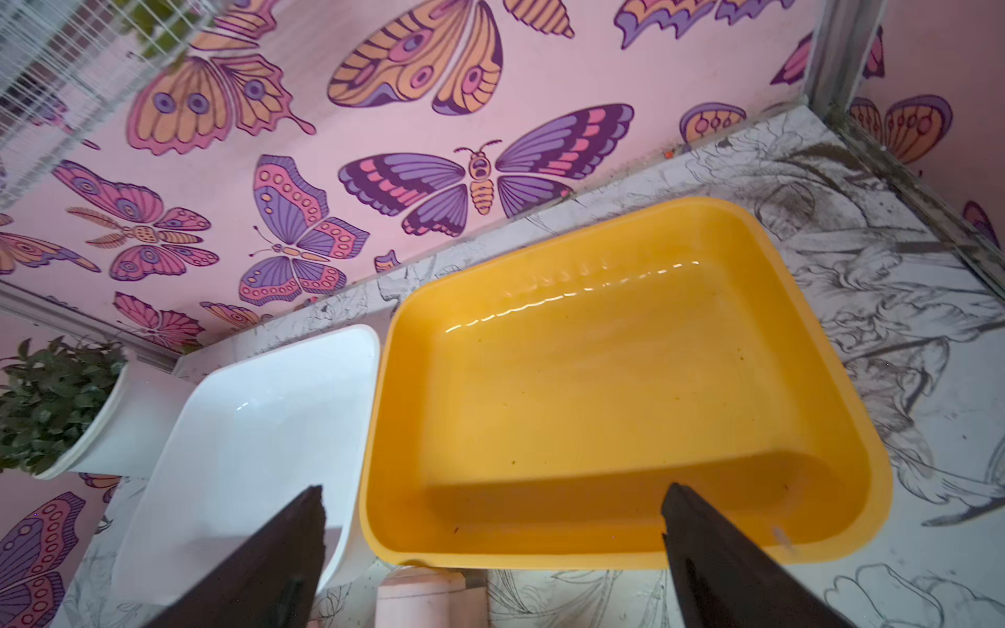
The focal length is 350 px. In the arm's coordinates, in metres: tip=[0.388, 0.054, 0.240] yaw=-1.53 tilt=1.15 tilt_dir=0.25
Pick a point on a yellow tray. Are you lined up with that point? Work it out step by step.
Yellow tray: pixel (623, 360)
Where the gripper would land if it went straight down: (607, 553)
Error right in the image ≈ 0.029 m
Error up in the image ≈ 0.146 m
Image right, in the arm's axes = (cos(yaw), sin(yaw)) = (cos(-1.53), sin(-1.53)) = (0.041, -0.999)
Image up, in the arm's axes = (-sin(yaw), cos(yaw)) = (0.999, 0.041)
Move = error right × image right + error up × image up = 0.029 × (0.041, -0.999) + 0.146 × (0.999, 0.041) = (0.147, -0.023) m
New position = tip + move = (0.388, 0.054) + (0.147, -0.023) = (0.535, 0.031) m
Distance to move = √(0.147² + (-0.023)²) = 0.149 m
Lined up (within 0.02 m)? 0.149 ≥ 0.02, so no
